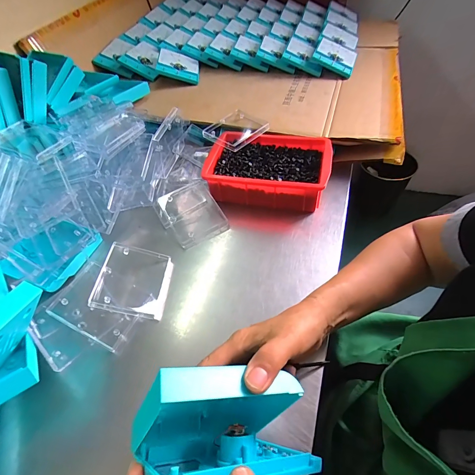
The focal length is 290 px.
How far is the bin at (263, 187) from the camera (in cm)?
51.7
